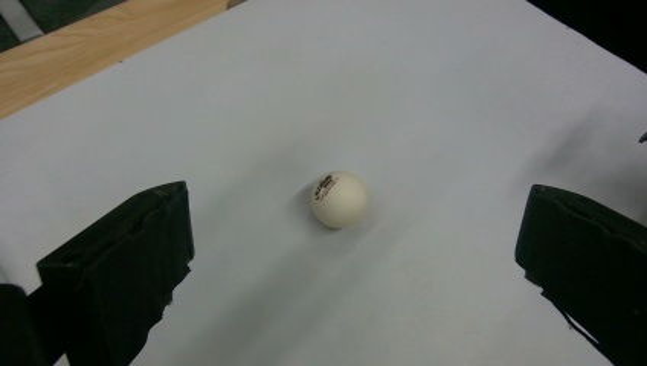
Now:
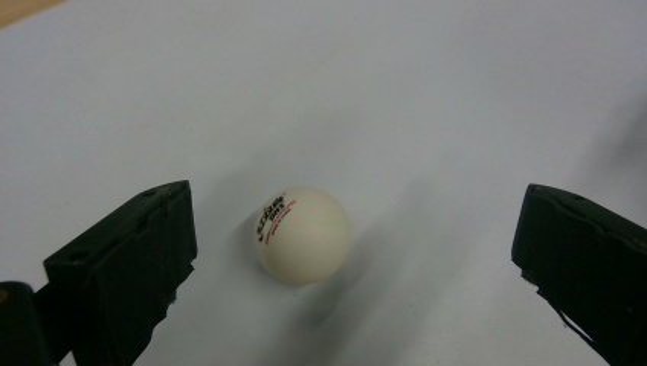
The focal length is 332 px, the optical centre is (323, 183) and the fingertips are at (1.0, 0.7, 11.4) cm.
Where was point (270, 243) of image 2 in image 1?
[323, 201]
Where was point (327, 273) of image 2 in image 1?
[352, 225]
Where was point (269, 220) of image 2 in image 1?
[323, 187]
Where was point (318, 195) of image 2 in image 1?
[351, 176]
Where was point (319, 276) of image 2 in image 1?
[349, 223]
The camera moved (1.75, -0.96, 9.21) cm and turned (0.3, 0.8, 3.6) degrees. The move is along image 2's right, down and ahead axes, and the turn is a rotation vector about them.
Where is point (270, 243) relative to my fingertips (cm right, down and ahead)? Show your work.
Same point in image 1: (323, 201)
Lens distortion: small
With the camera's turn undone = (323, 201) rotated by (-0.3, -0.8, -3.6) degrees = (320, 203)
Disparity in x = 320 - 270 = 50 px
Pixels from centre = 320 - 323 = -3 px
Depth = (focal length * move right - pixels from centre * move ahead) / disparity = (332 * 1.75 - (-3) * 9.21) / 50 = (581 - (-27.63)) / 50 = 608.63 / 50 = 12.2 cm
Right of the camera = (x - centre x) * depth / focal length = (270 - 323) * 12.2 / 332 = -1.9 cm
Down from the camera = (y - centre y) * depth / focal length = (243 - 183) * 12.2 / 332 = 2.2 cm
Offset = (right, down, depth) - fingertips = (-1.9, 2.2, 12.2) - (1.0, 0.7, 11.4) = (-2.9, 1.5, 0.8) cm
Between the fingers? maybe
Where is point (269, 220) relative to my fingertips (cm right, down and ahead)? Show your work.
Same point in image 1: (323, 187)
Lens distortion: small
With the camera's turn undone = (323, 187) rotated by (-0.3, -0.8, -3.6) degrees = (319, 189)
Disparity in x = 319 - 269 = 50 px
Pixels from centre = 319 - 323 = -4 px
Depth = (focal length * move right - pixels from centre * move ahead) / disparity = (332 * 1.75 - (-4) * 9.21) / 50 = (581 - (-36.84)) / 50 = 617.84 / 50 = 12.4 cm
Right of the camera = (x - centre x) * depth / focal length = (269 - 323) * 12.4 / 332 = -2.0 cm
Down from the camera = (y - centre y) * depth / focal length = (220 - 183) * 12.4 / 332 = 1.4 cm
Offset = (right, down, depth) - fingertips = (-2.0, 1.4, 12.4) - (1.0, 0.7, 11.4) = (-3.0, 0.7, 1.0) cm
Between the fingers? maybe
